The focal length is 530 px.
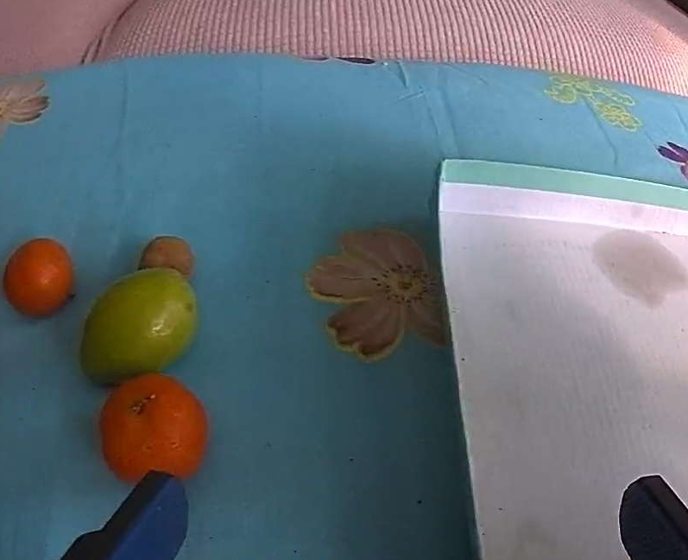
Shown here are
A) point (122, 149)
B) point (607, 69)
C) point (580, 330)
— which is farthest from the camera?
point (607, 69)

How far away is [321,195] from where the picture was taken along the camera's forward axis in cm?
26.9

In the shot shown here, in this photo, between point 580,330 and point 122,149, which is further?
point 122,149

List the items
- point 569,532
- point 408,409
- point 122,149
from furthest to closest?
point 122,149 → point 408,409 → point 569,532

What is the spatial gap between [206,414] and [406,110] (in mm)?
222

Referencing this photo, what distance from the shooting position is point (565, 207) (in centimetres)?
25.5

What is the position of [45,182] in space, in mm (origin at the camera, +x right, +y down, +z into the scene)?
(-173, -58, 268)

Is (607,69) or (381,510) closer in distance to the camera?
(381,510)

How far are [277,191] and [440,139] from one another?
0.104 meters

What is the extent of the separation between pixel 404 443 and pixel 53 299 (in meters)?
0.161

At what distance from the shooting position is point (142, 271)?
0.200 m

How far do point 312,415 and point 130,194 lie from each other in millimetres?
157

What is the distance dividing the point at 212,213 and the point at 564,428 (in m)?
0.189

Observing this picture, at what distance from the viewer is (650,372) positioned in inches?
8.08

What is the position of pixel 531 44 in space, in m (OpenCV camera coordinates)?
(0.164, -0.217, 0.427)

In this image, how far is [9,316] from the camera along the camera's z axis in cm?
21.4

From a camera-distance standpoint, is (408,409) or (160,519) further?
(408,409)

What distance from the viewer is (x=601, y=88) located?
1.217 feet

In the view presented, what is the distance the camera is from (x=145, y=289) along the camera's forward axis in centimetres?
19.1

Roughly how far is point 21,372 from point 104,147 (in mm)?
147

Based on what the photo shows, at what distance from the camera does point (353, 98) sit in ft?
1.068

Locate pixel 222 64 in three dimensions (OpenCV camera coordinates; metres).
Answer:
(-0.088, -0.152, 0.345)

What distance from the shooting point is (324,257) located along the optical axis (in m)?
0.244
